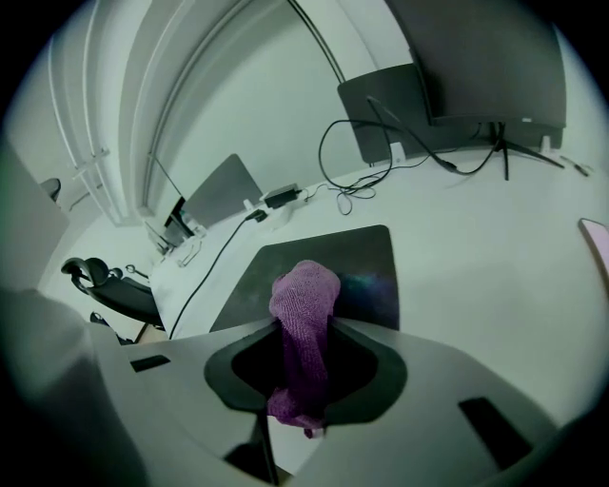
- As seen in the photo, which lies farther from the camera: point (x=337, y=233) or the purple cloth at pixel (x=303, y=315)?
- point (x=337, y=233)
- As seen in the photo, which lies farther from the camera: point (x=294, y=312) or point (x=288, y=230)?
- point (x=288, y=230)
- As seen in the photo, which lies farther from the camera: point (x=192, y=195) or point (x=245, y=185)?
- point (x=192, y=195)
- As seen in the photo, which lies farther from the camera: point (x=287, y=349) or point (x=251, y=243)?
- point (x=251, y=243)
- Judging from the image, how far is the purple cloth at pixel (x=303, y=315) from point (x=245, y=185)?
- 631mm
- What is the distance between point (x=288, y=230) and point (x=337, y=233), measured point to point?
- 131mm
